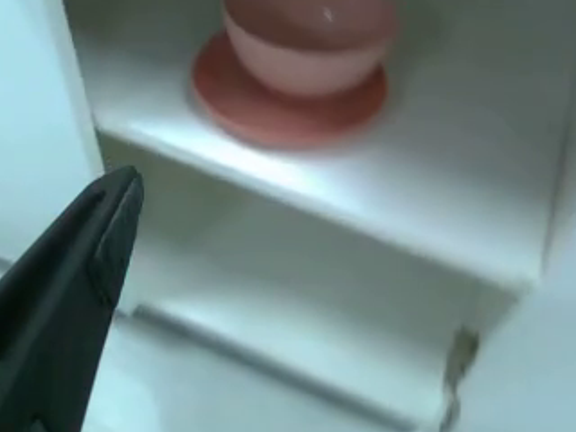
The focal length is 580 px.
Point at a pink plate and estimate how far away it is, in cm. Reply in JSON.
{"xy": [272, 119], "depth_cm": 46.1}
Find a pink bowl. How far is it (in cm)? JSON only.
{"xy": [308, 17], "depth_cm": 51.0}
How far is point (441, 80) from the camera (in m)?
0.528
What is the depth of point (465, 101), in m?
0.512
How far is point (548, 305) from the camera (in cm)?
37.0
